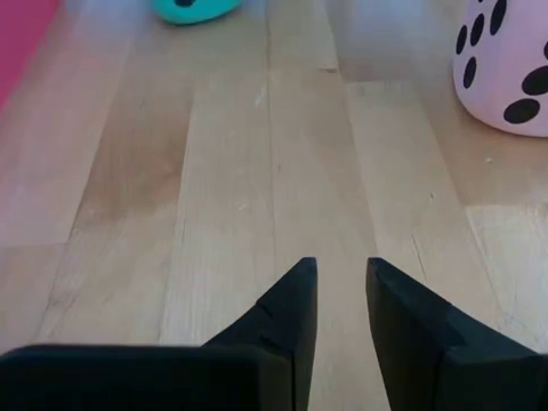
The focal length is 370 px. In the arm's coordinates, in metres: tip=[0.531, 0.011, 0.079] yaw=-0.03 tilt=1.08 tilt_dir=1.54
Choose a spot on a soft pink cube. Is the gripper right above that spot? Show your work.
Soft pink cube: at (546, 59)
Where the gripper would land: (330, 333)
Error right in the picture ≈ 0.101 m
Error up in the picture ≈ 0.104 m
Picture right, in the arm's axes = (cos(yaw), sin(yaw)) = (cos(-0.03), sin(-0.03)) = (1.000, -0.030)
Picture up, in the arm's axes = (-sin(yaw), cos(yaw)) = (0.030, 1.000)
Move = error right · picture right + error up · picture up = 0.101 · (1.000, -0.030) + 0.104 · (0.030, 1.000) = (0.104, 0.101) m
Target = tip + move = (0.531, 0.011) + (0.104, 0.101) = (0.635, 0.112) m
Distance to move = √(0.104² + 0.101²) = 0.145 m
Lined up (within 0.02 m)? 0.145 ≥ 0.02, so no
